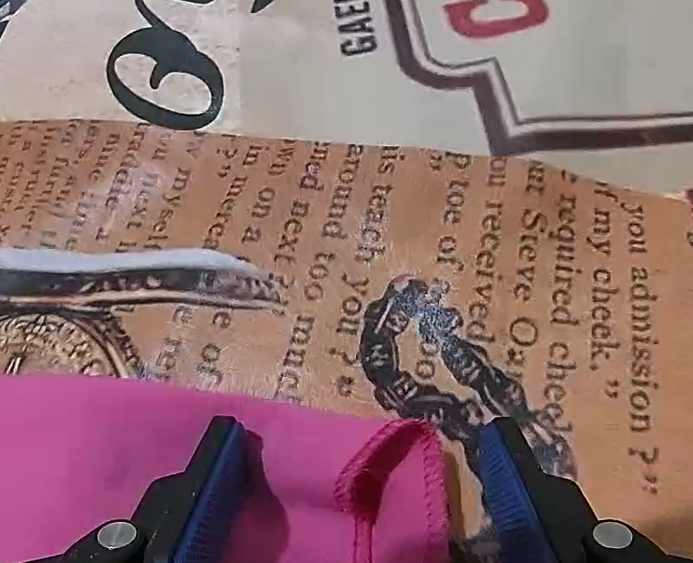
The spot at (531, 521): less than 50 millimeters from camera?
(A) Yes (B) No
B
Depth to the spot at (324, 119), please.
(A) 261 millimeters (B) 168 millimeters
B
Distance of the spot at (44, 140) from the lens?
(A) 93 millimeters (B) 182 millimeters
B
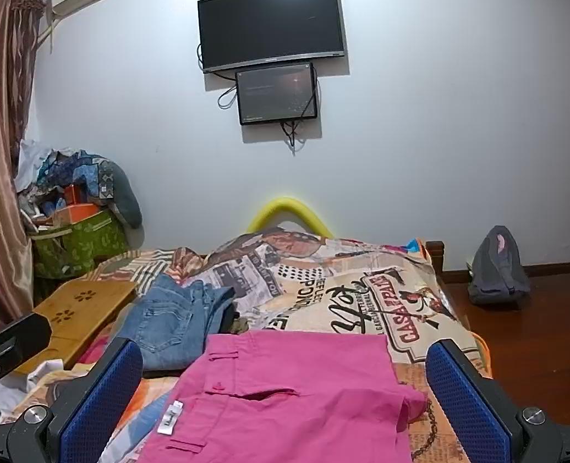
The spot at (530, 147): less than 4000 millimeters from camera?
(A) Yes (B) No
A
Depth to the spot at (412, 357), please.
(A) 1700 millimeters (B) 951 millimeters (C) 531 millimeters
C
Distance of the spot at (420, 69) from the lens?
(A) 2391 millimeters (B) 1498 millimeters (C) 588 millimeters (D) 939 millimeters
B
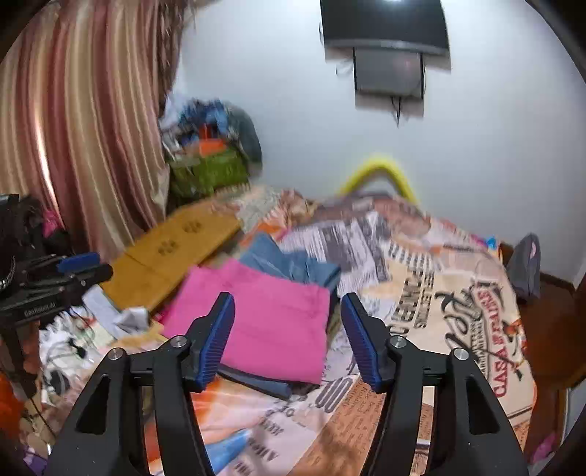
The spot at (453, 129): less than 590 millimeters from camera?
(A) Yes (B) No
B
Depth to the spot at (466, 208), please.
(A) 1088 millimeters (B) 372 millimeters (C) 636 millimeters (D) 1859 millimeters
A
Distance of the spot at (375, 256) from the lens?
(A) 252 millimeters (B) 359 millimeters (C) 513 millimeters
C
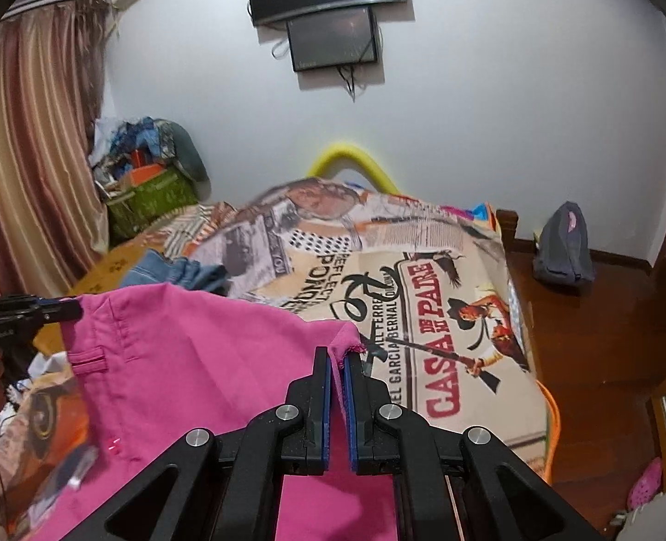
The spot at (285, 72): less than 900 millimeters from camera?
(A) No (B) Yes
A
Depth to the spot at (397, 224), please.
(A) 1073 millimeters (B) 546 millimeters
B
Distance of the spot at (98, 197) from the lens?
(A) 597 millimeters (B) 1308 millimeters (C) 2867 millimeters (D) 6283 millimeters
B
